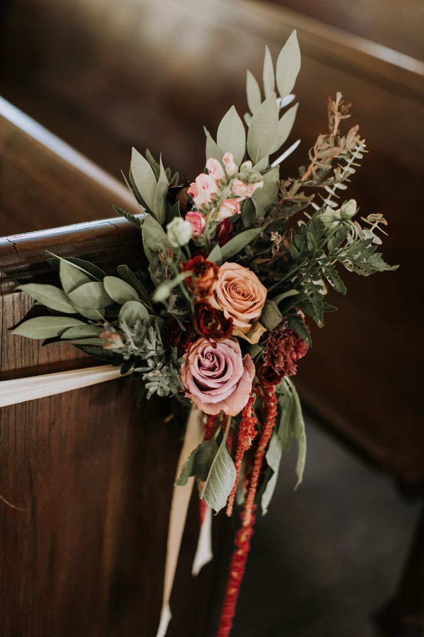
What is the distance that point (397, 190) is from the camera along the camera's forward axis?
5.41 ft

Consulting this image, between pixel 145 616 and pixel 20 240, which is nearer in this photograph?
pixel 20 240

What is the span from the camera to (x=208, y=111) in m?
2.24

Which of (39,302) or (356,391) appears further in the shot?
(356,391)

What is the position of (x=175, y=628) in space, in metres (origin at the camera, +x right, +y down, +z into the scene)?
(-0.07, 0.62, 1.25)

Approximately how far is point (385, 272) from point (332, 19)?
1522 millimetres

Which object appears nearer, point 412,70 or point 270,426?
point 270,426

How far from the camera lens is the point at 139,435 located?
3.10 feet

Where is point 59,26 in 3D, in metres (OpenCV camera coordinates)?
(-0.70, -1.34, 2.90)

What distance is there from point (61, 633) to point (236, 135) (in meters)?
0.83

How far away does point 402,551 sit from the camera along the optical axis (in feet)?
6.64

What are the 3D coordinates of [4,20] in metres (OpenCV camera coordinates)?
(-1.06, -1.53, 3.22)

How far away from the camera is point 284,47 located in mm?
778

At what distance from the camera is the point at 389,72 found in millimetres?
1698

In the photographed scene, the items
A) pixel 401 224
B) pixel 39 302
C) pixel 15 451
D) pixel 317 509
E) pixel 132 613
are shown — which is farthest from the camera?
pixel 317 509

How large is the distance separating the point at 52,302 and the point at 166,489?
46 cm

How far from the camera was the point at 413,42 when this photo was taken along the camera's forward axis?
94.7 inches

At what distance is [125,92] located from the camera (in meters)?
2.59

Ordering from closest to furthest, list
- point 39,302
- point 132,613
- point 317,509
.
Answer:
1. point 39,302
2. point 132,613
3. point 317,509

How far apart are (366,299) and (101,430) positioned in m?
1.02

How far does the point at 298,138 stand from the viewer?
6.15 ft

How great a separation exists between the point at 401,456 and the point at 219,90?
1.38 m

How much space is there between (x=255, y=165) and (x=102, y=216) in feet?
1.71
